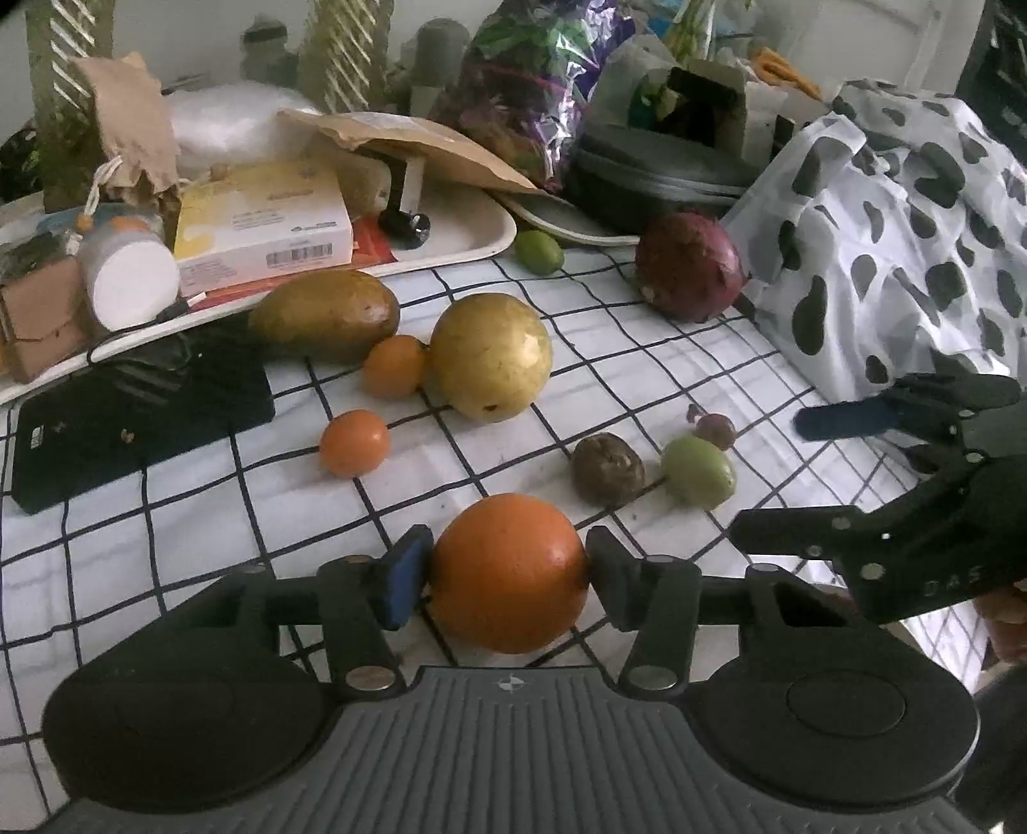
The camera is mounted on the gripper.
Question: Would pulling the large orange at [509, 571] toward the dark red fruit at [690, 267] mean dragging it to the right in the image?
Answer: yes

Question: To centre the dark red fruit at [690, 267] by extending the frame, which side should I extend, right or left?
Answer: right

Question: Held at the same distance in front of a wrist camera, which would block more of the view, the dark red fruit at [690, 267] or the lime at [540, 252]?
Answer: the dark red fruit

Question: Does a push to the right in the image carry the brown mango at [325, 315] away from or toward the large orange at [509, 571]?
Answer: toward

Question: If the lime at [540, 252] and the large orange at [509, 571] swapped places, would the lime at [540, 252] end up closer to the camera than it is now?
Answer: yes

